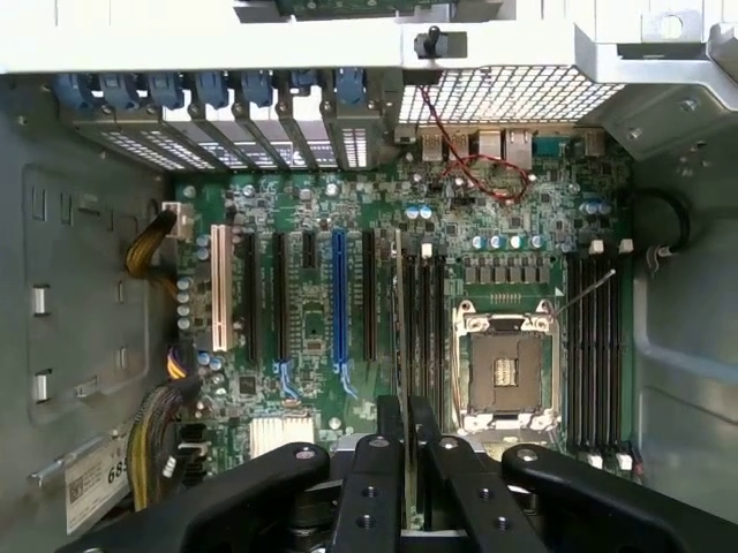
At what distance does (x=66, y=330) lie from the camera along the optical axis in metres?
0.215

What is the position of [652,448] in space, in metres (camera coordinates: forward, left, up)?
(0.301, -0.190, -0.112)

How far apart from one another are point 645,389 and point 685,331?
0.060m

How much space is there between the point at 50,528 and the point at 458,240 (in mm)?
278

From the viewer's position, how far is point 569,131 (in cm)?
29.5

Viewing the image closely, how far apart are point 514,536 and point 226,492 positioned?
0.173 ft

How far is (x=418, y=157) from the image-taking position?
319 millimetres

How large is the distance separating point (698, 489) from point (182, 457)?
0.318m

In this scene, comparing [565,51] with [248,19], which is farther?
[248,19]

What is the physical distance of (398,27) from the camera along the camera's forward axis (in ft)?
0.551

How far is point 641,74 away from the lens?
184mm

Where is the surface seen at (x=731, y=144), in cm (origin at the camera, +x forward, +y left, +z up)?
(22.3, -18.1, 6.8)

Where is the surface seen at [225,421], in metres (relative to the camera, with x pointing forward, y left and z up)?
(0.324, 0.102, -0.100)

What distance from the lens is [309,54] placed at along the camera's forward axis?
6.60 inches

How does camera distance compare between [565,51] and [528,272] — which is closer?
[565,51]

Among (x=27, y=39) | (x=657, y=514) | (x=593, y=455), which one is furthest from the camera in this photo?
(x=593, y=455)

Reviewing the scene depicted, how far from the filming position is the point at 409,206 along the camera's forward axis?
32.1cm

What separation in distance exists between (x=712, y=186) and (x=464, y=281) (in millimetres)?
151

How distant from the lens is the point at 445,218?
321 millimetres

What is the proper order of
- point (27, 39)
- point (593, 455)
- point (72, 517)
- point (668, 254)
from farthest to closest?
point (593, 455)
point (668, 254)
point (72, 517)
point (27, 39)

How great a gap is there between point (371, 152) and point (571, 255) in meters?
0.158

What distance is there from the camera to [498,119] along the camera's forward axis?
10.86 inches

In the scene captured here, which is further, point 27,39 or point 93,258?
point 93,258
